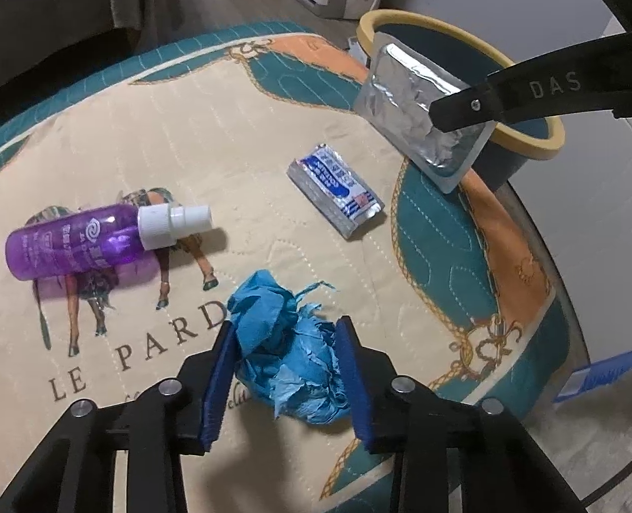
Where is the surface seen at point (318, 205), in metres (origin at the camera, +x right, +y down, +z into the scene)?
(0.002, -0.029, 0.172)

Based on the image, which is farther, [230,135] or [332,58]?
[332,58]

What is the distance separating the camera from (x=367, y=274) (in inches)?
6.21

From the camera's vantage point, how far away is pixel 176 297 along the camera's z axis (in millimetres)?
141

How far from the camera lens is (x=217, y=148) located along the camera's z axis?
184 millimetres

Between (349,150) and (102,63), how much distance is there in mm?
827

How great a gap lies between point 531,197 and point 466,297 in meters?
0.535

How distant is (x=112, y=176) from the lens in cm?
16.5

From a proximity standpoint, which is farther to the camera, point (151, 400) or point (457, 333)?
point (457, 333)

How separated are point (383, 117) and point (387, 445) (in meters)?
0.192

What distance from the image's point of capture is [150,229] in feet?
0.430

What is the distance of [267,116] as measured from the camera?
7.84 inches

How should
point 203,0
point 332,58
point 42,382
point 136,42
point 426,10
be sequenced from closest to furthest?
point 42,382, point 332,58, point 136,42, point 426,10, point 203,0

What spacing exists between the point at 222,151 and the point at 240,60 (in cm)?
11.1

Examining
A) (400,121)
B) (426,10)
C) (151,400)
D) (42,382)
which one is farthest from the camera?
(426,10)

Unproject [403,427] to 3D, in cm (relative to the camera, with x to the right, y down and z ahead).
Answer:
(2.3, 4.3, 6.6)

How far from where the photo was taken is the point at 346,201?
0.164 metres

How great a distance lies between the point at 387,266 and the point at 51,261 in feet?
0.585

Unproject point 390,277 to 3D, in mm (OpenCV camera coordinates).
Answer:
(39, 11, 158)

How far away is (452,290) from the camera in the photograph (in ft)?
0.510

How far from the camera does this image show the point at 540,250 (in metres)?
0.507

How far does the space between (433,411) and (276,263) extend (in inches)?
4.27

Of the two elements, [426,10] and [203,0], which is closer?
[426,10]
